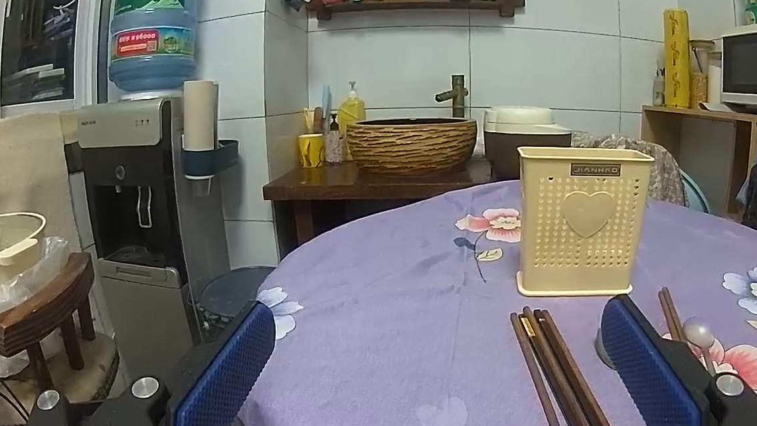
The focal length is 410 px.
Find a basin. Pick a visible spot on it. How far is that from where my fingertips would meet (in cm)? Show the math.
Where the fingertips would meet: at (437, 291), depth ≈ 13.1 cm
Basin: at (410, 144), depth ≈ 104.0 cm
Forward = object depth - fingertip depth = 104.0 - 13.1 = 90.9 cm
Right of the fingertips ≈ -7.2 cm
Down from the fingertips ≈ -13.8 cm
Distance = sqrt(forward^2 + right^2 + down^2) = sqrt(90.9^2 + (-7.2)^2 + (-13.8)^2) = 92.2 cm
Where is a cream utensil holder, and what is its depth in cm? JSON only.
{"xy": [582, 220], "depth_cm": 40.2}
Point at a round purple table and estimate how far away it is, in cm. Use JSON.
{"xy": [410, 377], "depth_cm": 29.8}
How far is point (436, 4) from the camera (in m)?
1.313
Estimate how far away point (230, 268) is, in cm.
113.2
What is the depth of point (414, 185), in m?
1.018
